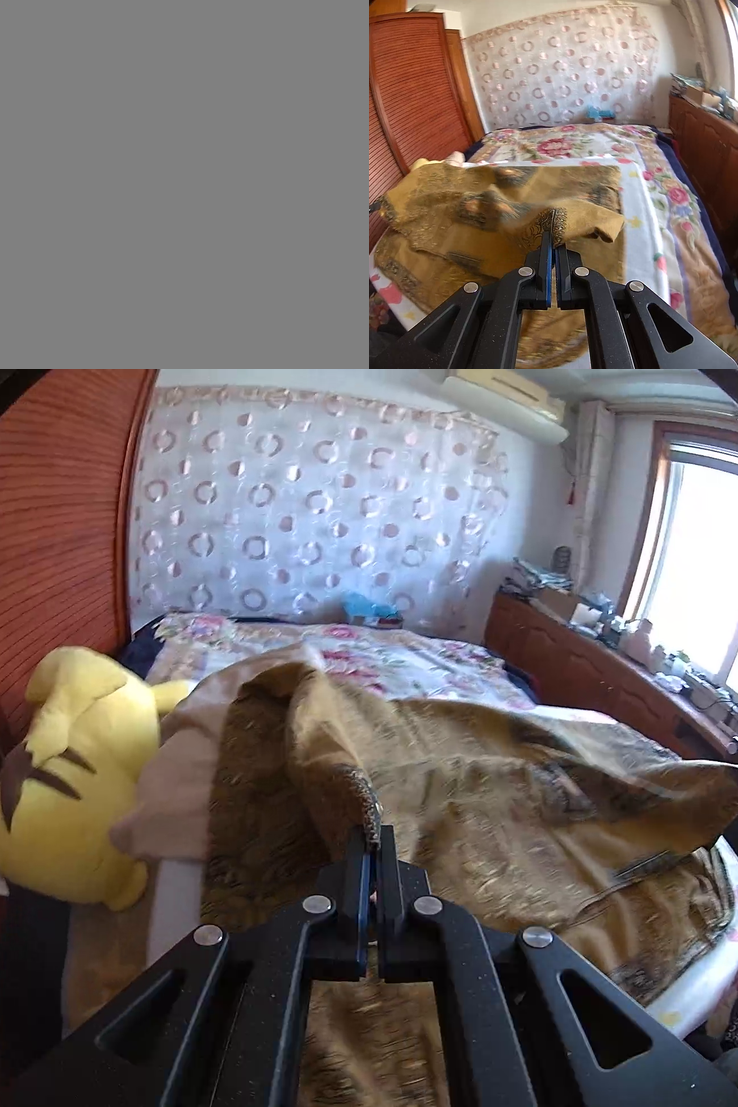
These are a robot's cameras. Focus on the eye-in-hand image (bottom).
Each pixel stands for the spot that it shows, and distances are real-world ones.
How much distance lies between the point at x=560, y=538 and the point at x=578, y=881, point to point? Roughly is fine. Looks like 2.5 m.
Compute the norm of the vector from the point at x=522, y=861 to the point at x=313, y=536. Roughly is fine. It comes to 1.9 m.
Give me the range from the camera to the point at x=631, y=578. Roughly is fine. 1.4 m.
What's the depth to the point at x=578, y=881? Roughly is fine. About 0.2 m.
